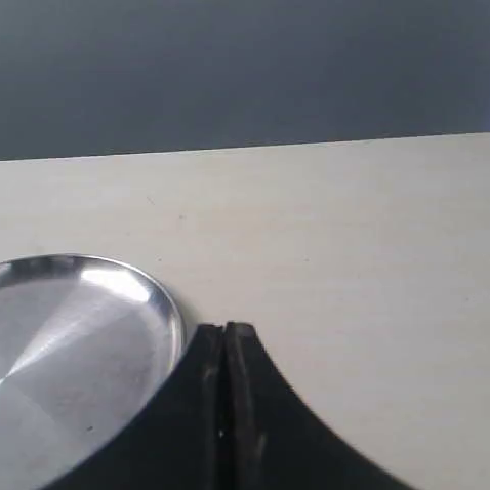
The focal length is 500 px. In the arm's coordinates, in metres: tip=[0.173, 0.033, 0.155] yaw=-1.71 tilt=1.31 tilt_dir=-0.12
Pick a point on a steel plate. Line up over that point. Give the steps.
Steel plate: pixel (24, 349)
Where the gripper would land: below the picture
Gap right in the picture ≈ -0.163 m
Gap up in the picture ≈ 0.177 m
Picture right, in the arm's axes = (cos(yaw), sin(yaw)) = (cos(-1.71), sin(-1.71)) = (-0.139, -0.990)
Picture up, in the arm's axes = (-sin(yaw), cos(yaw)) = (0.990, -0.139)
Move = gap right × picture right + gap up × picture up = -0.163 × (-0.139, -0.990) + 0.177 × (0.990, -0.139) = (0.198, 0.137) m
Target = tip + move = (0.173, 0.033) + (0.198, 0.137) = (0.371, 0.170) m
Length of the move = √(0.198² + 0.137²) = 0.241 m
Lined up before moving (within 0.02 m)? 0.241 ≥ 0.02, so no
